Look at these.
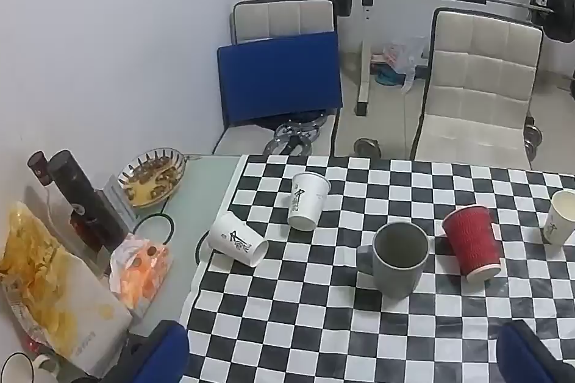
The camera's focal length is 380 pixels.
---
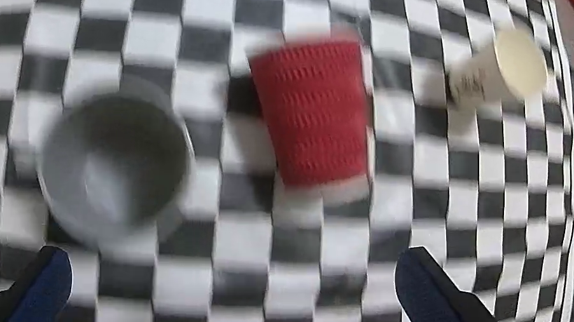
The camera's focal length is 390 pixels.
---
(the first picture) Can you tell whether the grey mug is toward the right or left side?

right

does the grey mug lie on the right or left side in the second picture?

left

